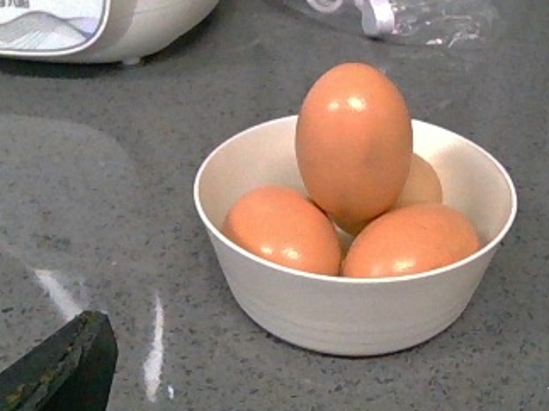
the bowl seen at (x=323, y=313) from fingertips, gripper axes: left: 8 mm, down: 76 mm, forward: 92 mm
